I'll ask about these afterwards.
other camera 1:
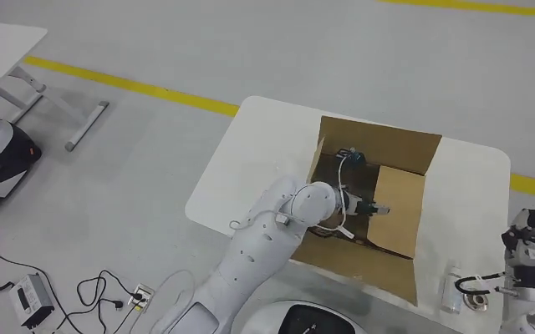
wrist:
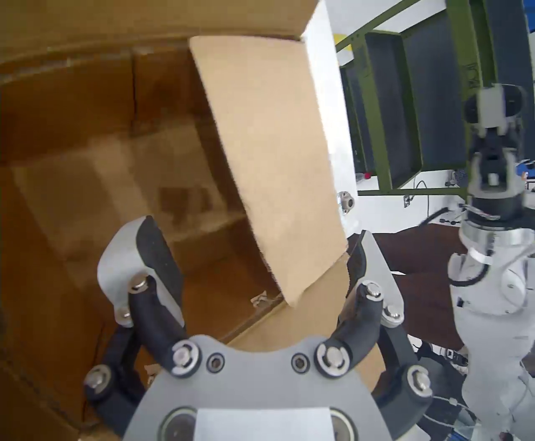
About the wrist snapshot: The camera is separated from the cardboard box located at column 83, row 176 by 233 mm.
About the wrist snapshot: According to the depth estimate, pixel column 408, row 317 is 600 mm from the camera.
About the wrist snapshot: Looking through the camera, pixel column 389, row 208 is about 1741 mm away.
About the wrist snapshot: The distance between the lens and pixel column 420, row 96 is 907 mm.
